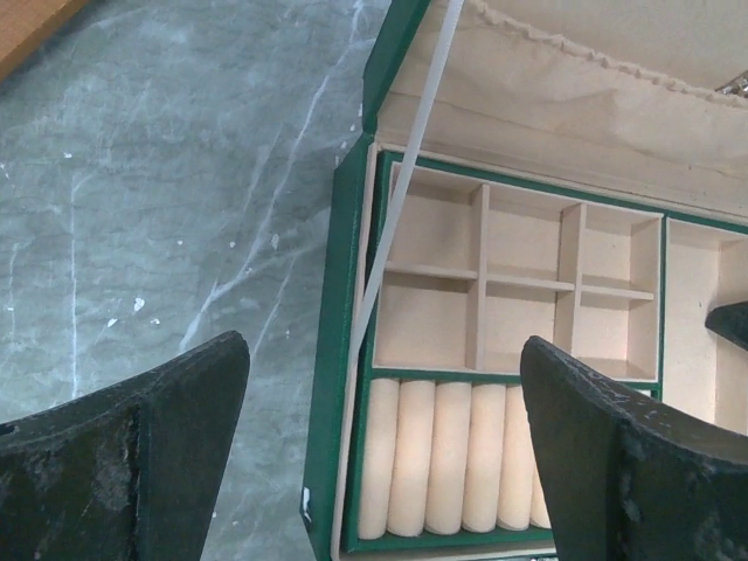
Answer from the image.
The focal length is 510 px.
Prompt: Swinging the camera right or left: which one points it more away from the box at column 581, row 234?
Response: Left

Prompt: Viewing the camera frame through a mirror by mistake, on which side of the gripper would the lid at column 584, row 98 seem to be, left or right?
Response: Left

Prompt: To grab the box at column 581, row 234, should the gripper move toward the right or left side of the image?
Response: Right

